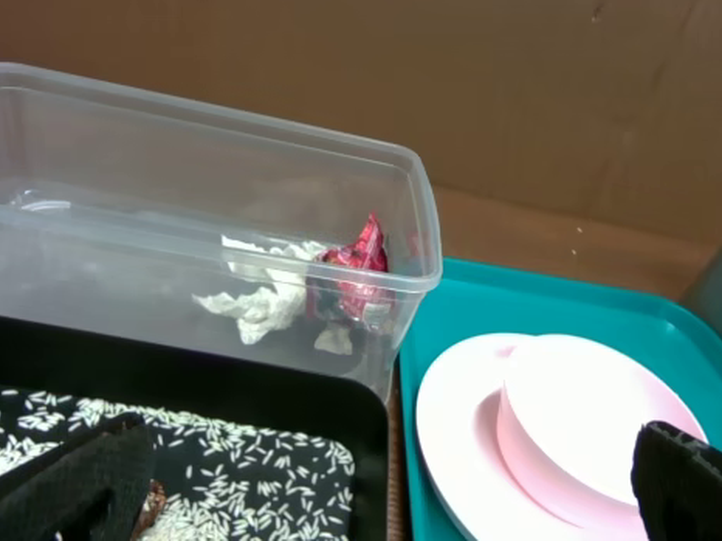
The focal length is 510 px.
Which side would I find the small white bowl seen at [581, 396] on relative to my fingers, left or right?
=> Looks like right.
How far away along the pointing direction is the small white bowl from the gripper fingertips?
=> Something like 16.6 cm.
